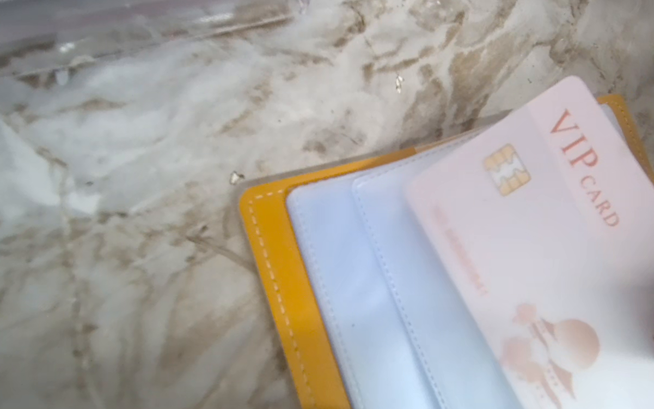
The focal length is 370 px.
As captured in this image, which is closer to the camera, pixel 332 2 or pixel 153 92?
pixel 153 92

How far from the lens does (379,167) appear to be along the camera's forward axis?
0.113 meters

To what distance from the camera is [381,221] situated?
0.344 feet

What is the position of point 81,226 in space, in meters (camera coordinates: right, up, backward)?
(-0.060, -0.006, -0.097)

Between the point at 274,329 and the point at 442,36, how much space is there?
0.115 m

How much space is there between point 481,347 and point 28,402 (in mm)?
108

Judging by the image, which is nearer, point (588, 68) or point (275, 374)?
point (275, 374)

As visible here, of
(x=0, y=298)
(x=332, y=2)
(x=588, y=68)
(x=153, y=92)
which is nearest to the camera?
(x=0, y=298)

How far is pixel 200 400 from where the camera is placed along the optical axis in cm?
9.0

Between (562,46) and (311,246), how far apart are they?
0.140m

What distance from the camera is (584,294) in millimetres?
86

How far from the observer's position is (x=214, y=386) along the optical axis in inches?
3.60

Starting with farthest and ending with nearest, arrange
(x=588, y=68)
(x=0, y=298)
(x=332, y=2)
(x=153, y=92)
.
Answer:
(x=588, y=68)
(x=332, y=2)
(x=153, y=92)
(x=0, y=298)

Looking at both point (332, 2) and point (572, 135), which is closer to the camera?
point (572, 135)

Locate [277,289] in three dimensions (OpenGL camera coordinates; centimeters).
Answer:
(-1.3, -2.2, -9.9)

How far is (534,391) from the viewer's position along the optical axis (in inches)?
3.32

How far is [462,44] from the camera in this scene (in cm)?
14.3

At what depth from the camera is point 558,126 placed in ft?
0.317

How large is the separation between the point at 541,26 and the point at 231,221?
14.8 centimetres

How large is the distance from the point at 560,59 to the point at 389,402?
0.148 metres

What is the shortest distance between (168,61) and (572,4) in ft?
0.554

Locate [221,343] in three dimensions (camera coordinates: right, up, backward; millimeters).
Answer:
(-27, -34, -95)

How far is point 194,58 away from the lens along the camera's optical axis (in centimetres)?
11.6
